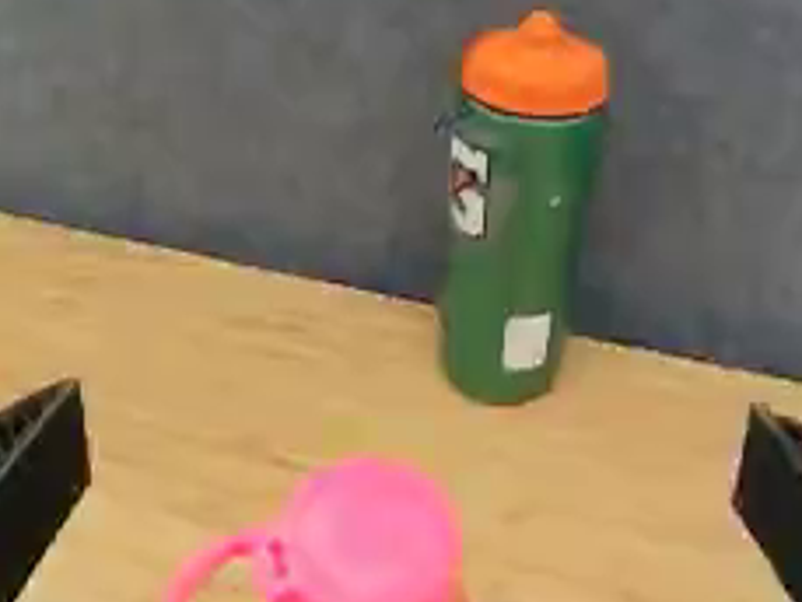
Let's figure out how wide the green bottle at pixel (537,85) is.
(A) 3.6cm
(B) 6.7cm
B
Compute the depth of the pink bottle at pixel (358,568) in camera coordinates.
(A) 10.5cm
(B) 21.5cm
B
How far are the pink bottle at pixel (358,568) and the green bottle at pixel (537,85) from each other?
(A) 14.2cm
(B) 23.5cm
B
